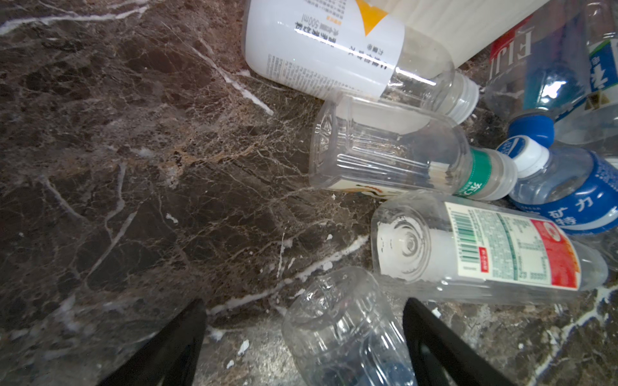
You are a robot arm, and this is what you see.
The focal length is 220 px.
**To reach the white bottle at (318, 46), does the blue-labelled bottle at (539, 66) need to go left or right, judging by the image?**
Left.

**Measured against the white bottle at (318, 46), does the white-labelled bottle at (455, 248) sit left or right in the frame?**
Right.

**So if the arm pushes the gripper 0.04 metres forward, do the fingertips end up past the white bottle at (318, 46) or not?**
Nope.

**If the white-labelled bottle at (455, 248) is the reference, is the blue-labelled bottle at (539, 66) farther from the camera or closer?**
Farther.

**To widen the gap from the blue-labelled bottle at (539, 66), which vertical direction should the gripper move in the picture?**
Down.

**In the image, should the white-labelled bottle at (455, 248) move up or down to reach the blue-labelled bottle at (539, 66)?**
Up.

